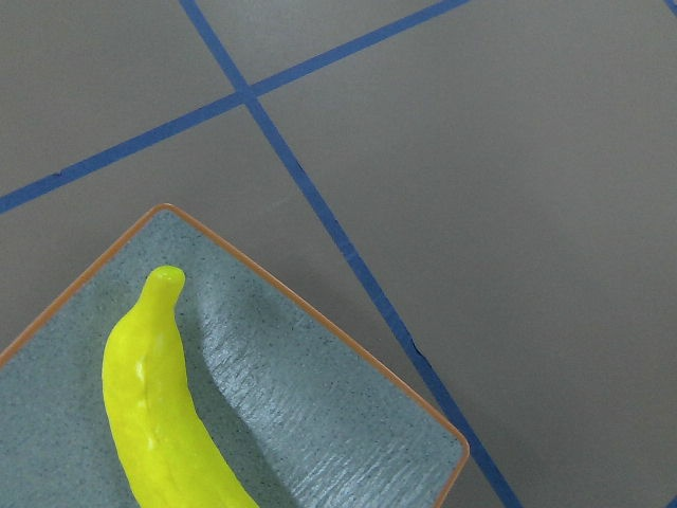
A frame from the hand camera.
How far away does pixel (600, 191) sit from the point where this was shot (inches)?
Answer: I'd say 15.3 in.
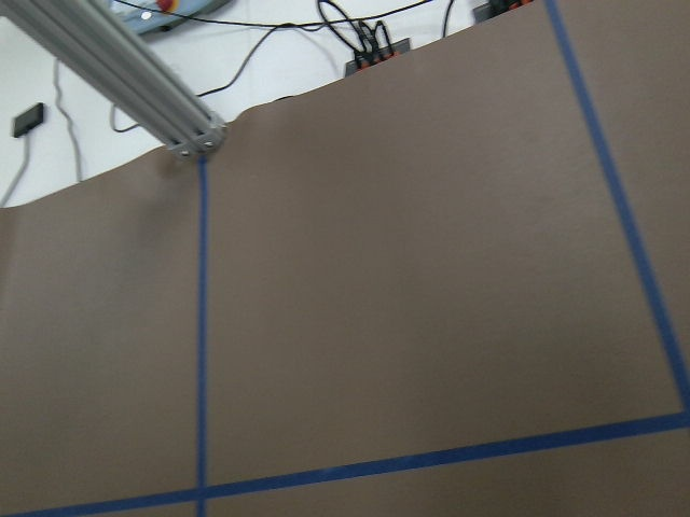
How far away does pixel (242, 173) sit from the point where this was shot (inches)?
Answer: I'd say 22.1 in.
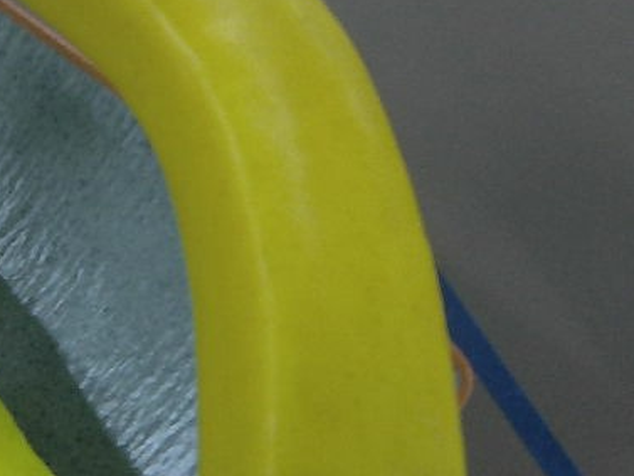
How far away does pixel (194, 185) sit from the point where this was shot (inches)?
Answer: I'd say 4.6 in.
